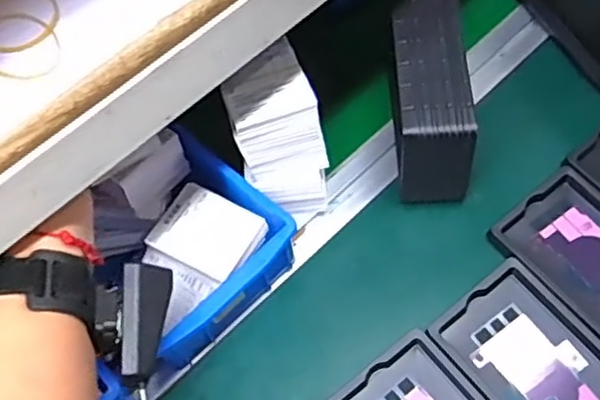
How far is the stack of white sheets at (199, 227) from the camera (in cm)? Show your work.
Edge pixels: (166, 211), (250, 254)
True size ~ 6.9 cm
Apparent size = sqrt((250 - 166)**2 + (254 - 211)**2) = 94 px
Focal length ~ 650 px
Distance from the camera = focal length * true size / apparent size = 650 * 6.9 / 94 = 47.7 cm
